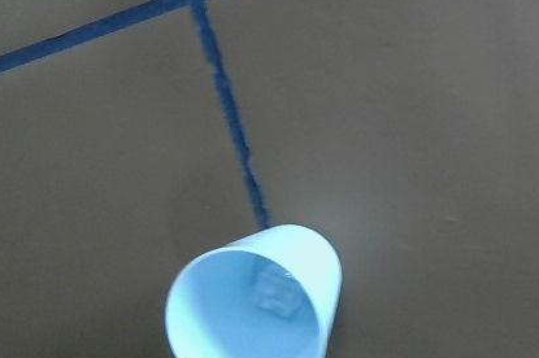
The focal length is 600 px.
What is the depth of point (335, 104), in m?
0.338
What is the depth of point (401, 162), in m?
0.334
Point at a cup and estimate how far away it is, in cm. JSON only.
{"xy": [251, 305], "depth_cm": 33.8}
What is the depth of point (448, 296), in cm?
33.8
